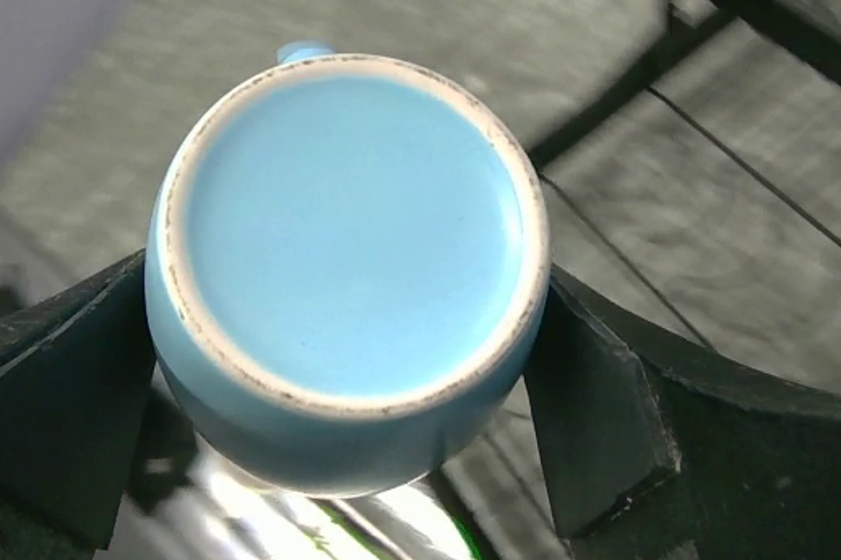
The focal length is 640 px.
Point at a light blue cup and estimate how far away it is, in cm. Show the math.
Pixel: (346, 241)
Endpoints: (151, 227), (537, 324)
Size in pixels = √((537 − 151)² + (324 − 227)²) = 398 px
Real size ≈ 5.6 cm
Depth = focal length × real size / size in pixels = 640 × 5.6 / 398 = 9.0 cm
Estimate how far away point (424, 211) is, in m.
0.091
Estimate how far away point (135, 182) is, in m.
0.568
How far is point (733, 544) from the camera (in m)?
0.064
